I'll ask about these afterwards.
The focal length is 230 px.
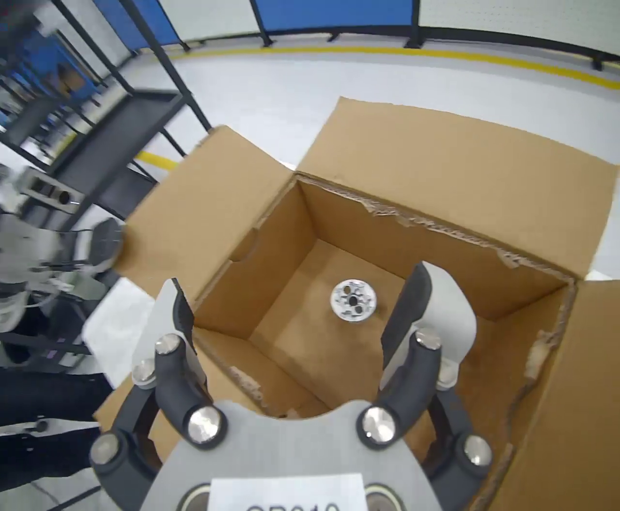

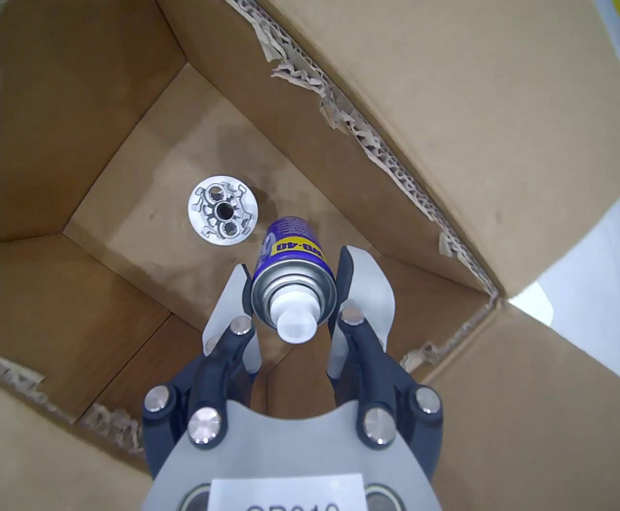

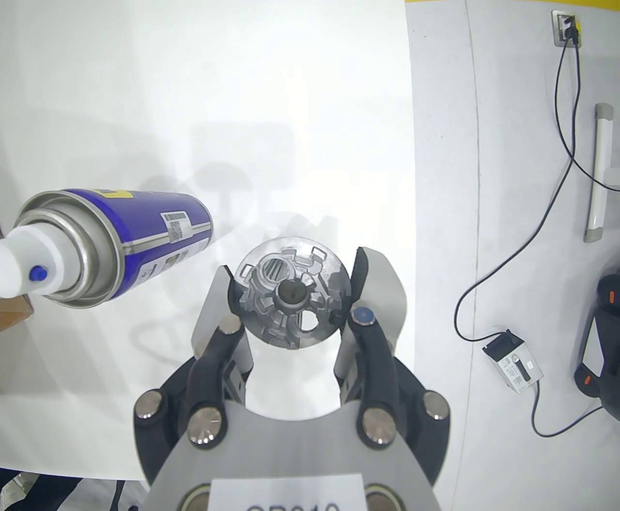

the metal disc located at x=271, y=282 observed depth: 11 centimeters
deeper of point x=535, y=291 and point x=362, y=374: point x=535, y=291
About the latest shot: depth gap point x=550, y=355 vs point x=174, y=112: 73 centimeters
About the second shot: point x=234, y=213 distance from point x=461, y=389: 20 centimeters
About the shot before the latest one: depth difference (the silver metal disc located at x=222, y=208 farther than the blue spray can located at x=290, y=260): 10 centimeters
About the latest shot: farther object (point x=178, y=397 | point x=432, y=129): point x=432, y=129
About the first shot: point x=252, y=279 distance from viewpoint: 32 centimeters
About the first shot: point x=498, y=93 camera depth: 129 centimeters
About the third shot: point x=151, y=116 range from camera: 15 centimeters
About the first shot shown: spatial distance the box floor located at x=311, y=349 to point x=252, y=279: 14 centimeters
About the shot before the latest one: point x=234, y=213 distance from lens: 20 centimeters
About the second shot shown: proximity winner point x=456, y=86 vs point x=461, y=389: point x=456, y=86
